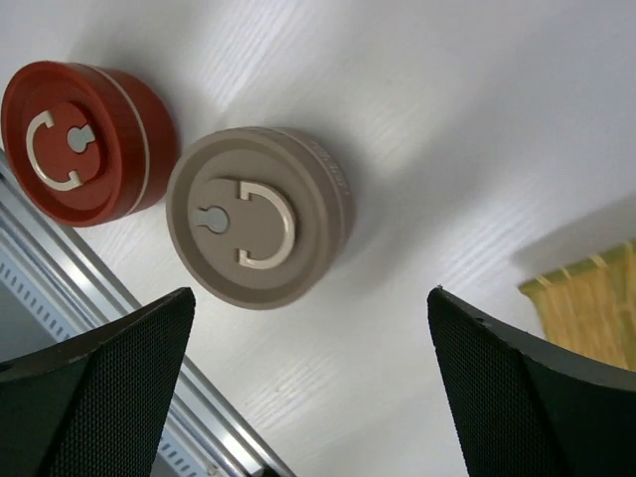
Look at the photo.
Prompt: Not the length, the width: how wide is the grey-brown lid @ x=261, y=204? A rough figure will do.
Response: Roughly 11 cm

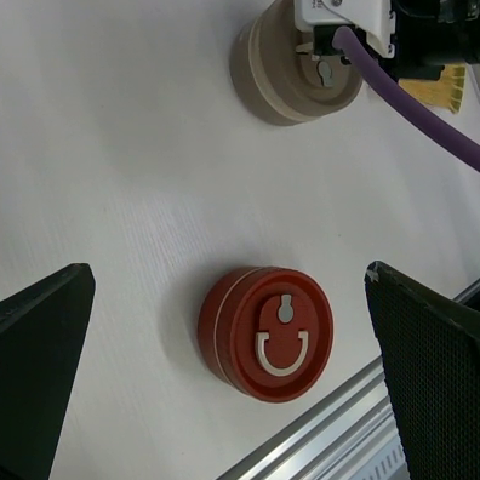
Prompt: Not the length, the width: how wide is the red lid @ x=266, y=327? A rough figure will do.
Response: Roughly 12 cm

